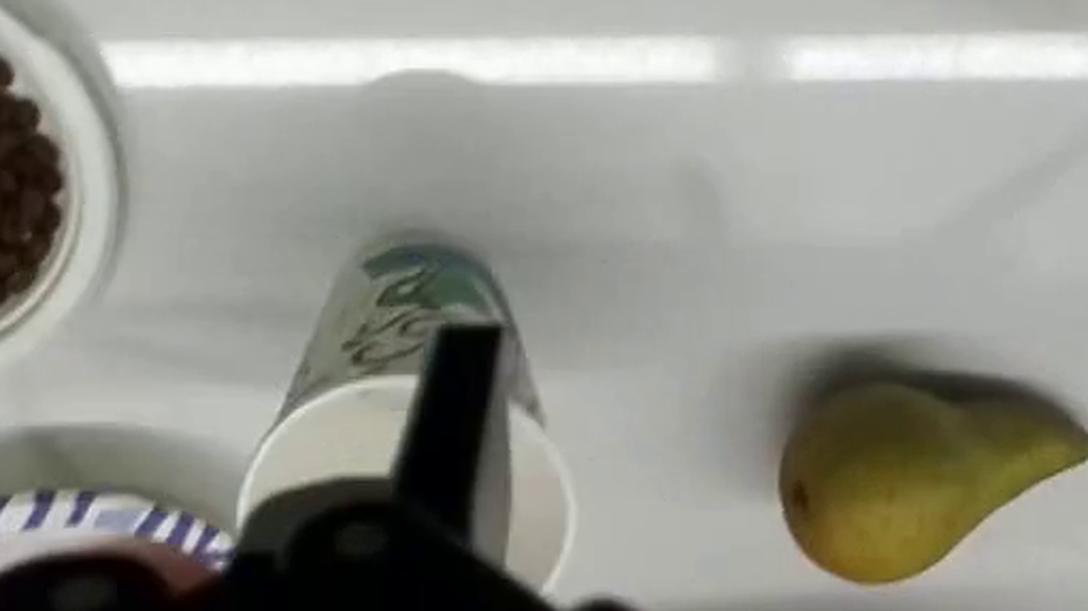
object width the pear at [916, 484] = 2.2 inches
